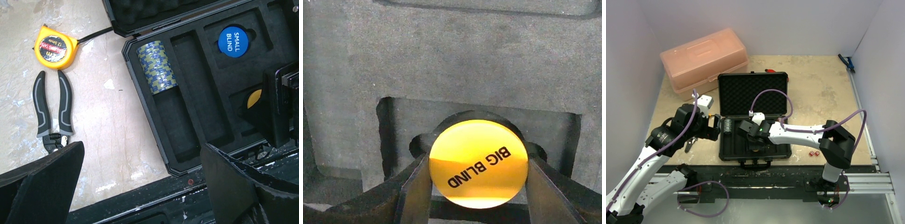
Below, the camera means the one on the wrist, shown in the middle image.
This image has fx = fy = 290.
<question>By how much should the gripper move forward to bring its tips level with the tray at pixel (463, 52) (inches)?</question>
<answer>0.5in</answer>
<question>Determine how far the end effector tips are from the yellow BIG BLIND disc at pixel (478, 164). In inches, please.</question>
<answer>0.9in</answer>
